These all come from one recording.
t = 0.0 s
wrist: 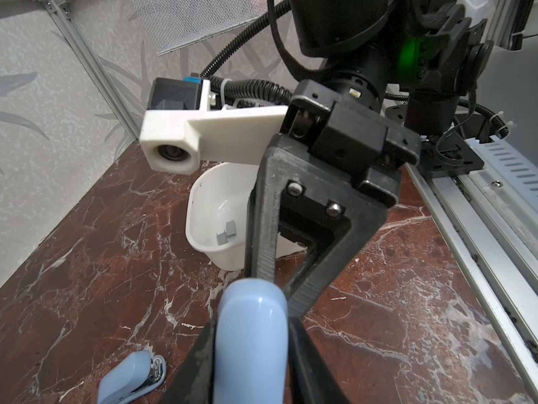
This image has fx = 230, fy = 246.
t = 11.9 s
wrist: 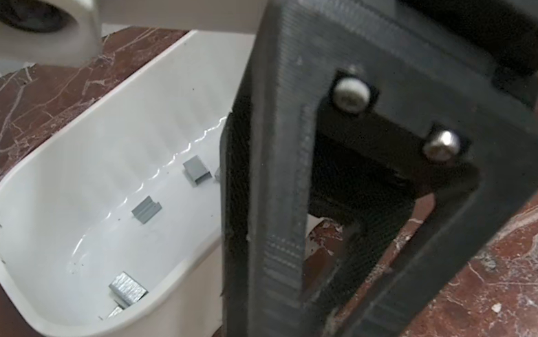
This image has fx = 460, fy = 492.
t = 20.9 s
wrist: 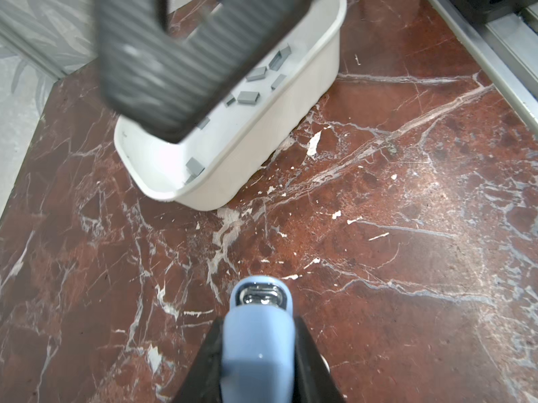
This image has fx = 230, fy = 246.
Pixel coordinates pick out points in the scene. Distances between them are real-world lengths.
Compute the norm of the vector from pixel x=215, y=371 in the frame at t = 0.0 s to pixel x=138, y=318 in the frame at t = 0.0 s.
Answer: Between pixel x=215, y=371 in the frame at t = 0.0 s and pixel x=138, y=318 in the frame at t = 0.0 s, the distance is 278mm.
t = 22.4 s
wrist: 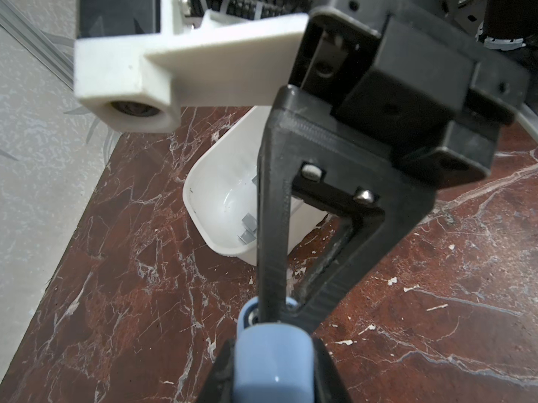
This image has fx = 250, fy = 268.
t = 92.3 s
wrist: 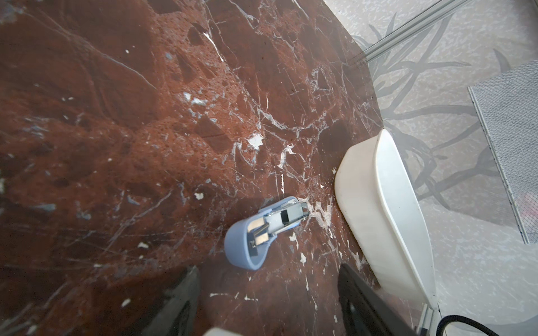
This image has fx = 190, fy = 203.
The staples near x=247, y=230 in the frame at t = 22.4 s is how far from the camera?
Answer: The range from the camera to the staples near x=247, y=230 in the frame at t = 22.4 s is 313mm.
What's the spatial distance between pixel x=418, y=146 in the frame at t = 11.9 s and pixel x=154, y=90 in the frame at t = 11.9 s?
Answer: The real-world distance between pixel x=418, y=146 in the frame at t = 11.9 s and pixel x=154, y=90 in the frame at t = 11.9 s is approximately 275mm.
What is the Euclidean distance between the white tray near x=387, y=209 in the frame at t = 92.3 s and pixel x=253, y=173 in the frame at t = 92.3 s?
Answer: The white tray near x=387, y=209 in the frame at t = 92.3 s and pixel x=253, y=173 in the frame at t = 92.3 s are 160mm apart.
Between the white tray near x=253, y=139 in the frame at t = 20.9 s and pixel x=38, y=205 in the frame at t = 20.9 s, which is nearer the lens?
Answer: When pixel x=38, y=205 in the frame at t = 20.9 s and the white tray near x=253, y=139 in the frame at t = 20.9 s are compared by distance to the camera, the closer is the white tray near x=253, y=139 in the frame at t = 20.9 s.
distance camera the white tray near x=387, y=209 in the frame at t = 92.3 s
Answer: The camera sees the white tray near x=387, y=209 in the frame at t = 92.3 s at a depth of 217mm.
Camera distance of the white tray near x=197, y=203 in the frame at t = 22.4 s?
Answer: From the lens, the white tray near x=197, y=203 in the frame at t = 22.4 s is about 307mm away.
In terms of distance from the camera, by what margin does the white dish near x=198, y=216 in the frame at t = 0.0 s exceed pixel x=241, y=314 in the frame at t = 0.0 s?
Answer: The difference in camera distance, the white dish near x=198, y=216 in the frame at t = 0.0 s minus pixel x=241, y=314 in the frame at t = 0.0 s, is 253mm.
